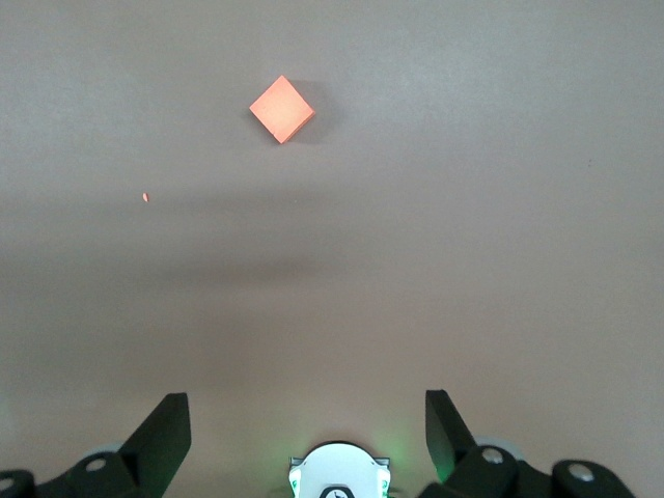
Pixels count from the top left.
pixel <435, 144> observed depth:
58.3 cm.
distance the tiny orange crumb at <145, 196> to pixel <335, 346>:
39.4 cm.
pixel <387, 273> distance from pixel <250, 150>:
28.5 cm.
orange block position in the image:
<282, 110>
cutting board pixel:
No cutting board visible.
